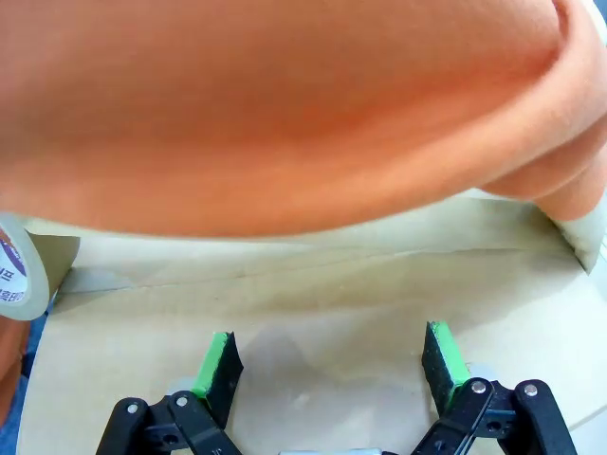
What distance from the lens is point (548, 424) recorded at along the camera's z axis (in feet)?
0.247

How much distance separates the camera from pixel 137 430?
9.2 cm

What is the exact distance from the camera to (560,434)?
0.072 metres

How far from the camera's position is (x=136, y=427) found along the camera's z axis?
92 mm
